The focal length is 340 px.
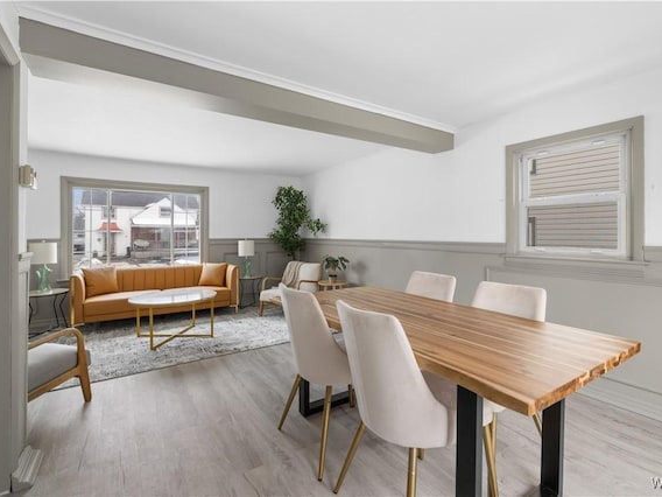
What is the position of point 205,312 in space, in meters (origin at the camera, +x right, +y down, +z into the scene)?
(-1.92, 0.98, 5.41)

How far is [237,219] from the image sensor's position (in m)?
6.28

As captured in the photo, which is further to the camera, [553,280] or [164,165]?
[164,165]

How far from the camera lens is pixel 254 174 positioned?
6.39m

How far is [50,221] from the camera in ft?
16.2

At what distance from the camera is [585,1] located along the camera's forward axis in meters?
1.63

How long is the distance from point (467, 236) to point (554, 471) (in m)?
2.32

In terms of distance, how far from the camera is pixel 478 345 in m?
1.39

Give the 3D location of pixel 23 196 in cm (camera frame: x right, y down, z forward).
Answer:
(-161, -27, 189)

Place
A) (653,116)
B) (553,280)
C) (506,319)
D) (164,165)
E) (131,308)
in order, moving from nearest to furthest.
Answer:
(506,319)
(653,116)
(553,280)
(131,308)
(164,165)

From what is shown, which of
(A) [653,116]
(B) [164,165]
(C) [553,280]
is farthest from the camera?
(B) [164,165]

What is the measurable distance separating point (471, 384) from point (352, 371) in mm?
544

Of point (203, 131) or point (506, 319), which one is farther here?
point (203, 131)

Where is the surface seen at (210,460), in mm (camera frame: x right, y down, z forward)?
(-646, 1141, 1891)

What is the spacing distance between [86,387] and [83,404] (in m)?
0.12

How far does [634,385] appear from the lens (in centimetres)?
234

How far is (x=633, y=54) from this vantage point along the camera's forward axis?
207cm

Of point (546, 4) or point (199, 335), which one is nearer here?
point (546, 4)

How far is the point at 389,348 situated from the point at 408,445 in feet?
1.26

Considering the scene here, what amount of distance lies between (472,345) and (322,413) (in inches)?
54.1

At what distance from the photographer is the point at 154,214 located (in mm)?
5802

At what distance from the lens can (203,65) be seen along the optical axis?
2.25m

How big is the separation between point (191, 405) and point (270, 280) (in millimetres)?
3801
